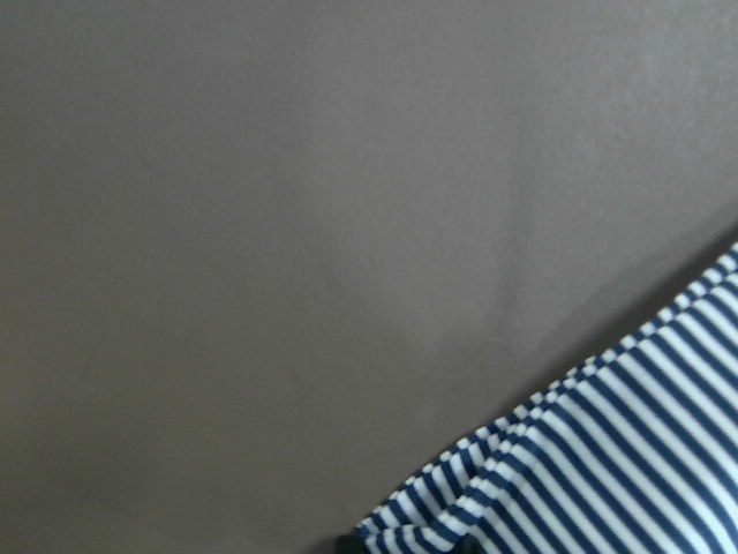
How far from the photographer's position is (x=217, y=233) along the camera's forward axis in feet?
0.504

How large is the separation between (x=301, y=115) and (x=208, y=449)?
9.9 centimetres

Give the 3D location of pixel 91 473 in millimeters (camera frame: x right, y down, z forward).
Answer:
(-79, 55, 152)

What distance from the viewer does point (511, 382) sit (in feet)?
0.515

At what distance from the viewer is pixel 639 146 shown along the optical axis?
159 millimetres

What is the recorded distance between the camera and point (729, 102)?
0.160 meters

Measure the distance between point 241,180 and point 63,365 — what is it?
7.2cm

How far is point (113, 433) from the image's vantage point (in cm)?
15.2

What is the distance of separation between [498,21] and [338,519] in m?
0.152

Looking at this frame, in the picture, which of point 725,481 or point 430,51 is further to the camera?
point 430,51

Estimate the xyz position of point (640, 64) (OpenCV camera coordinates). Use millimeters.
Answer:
(81, -64, 159)

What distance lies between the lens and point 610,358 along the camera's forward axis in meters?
0.146

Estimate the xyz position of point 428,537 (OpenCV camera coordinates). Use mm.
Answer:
(16, 69, 145)

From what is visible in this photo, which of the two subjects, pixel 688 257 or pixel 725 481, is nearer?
pixel 725 481

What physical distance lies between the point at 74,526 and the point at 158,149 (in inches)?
4.32

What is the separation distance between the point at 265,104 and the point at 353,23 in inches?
1.36

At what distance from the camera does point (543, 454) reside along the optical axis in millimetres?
144

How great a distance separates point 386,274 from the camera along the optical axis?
0.511 ft

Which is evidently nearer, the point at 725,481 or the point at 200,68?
the point at 725,481

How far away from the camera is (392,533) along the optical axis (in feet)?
0.485

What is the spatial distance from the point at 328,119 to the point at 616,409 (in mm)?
112
